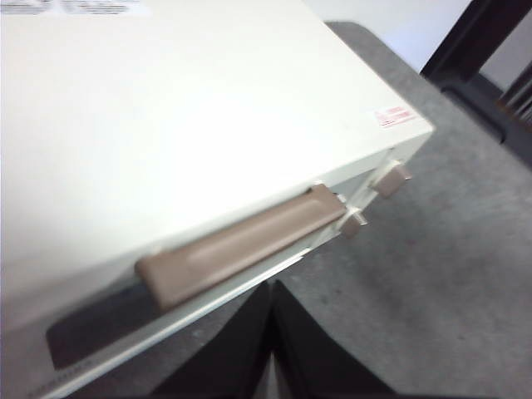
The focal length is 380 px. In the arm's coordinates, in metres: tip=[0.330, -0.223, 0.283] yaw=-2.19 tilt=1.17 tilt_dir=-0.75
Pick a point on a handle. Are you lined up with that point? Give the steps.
Handle: at (240, 240)
Spot straight below the gripper: (238, 353)
Offset right in the picture ≈ -0.001 m
Offset up in the picture ≈ 0.065 m
Picture right, in the arm's axes = (cos(yaw), sin(yaw)) = (cos(-2.19), sin(-2.19)) = (-0.580, -0.814)
Picture up, in the arm's axes = (-sin(yaw), cos(yaw)) = (0.814, -0.580)
Move = offset right * picture right + offset up * picture up = -0.001 * (-0.580, -0.814) + 0.065 * (0.814, -0.580) = (0.053, -0.037) m
Goal = tip + move = (0.330, -0.223) + (0.053, -0.037) = (0.383, -0.260) m
Distance to move = sqrt(0.053^2 + (-0.037)^2) = 0.065 m
Lined up (within 0.02 m)? 0.065 >= 0.02, so no
